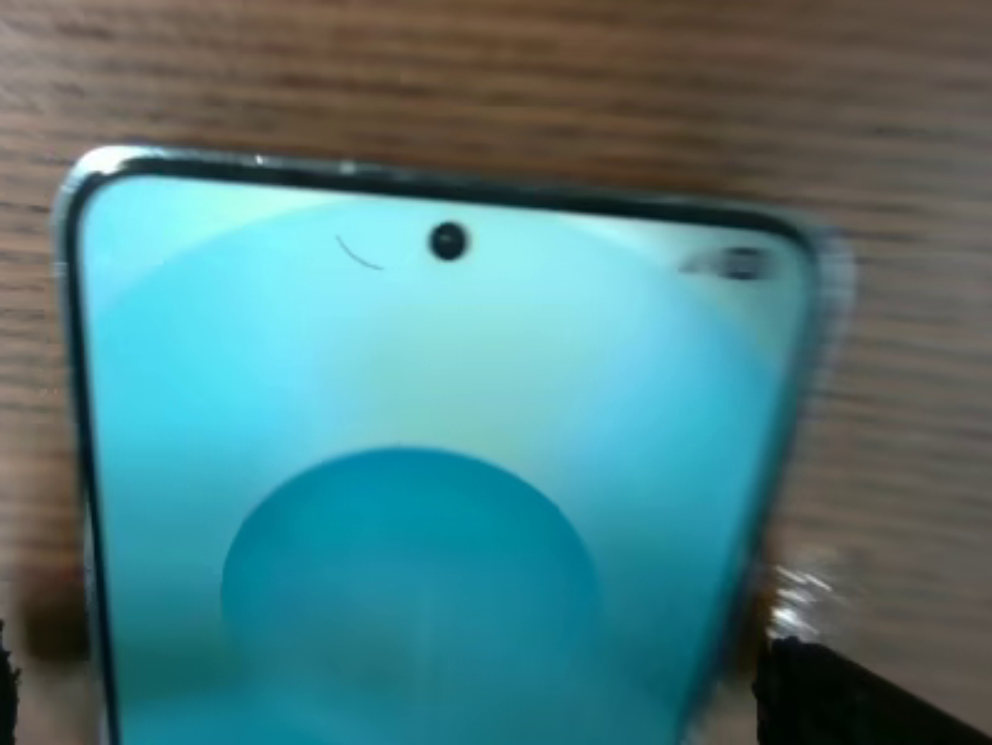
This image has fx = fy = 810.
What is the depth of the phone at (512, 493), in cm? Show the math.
Physical span ~ 7.5 cm
Edges: (85, 493), (770, 493)
Apparent span = 770 - 85 = 685 px
Distance from the camera = focal length * physical span / apparent span = 810 * 7.5 / 685 = 8.9 cm
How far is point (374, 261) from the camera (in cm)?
7.6
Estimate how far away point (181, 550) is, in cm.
8.9
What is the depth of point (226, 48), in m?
0.074
